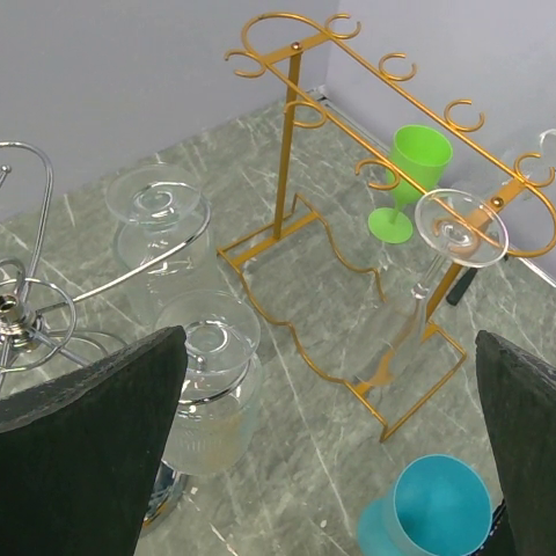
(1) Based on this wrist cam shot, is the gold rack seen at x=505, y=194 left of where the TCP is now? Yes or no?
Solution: no
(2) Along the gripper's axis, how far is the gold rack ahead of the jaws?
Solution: 0.221 m ahead.
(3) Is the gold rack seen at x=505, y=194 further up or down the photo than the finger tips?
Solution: The gold rack seen at x=505, y=194 is further up in the photo.
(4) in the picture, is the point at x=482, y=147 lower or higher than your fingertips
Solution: In the picture, the point at x=482, y=147 appears higher than the fingertips.
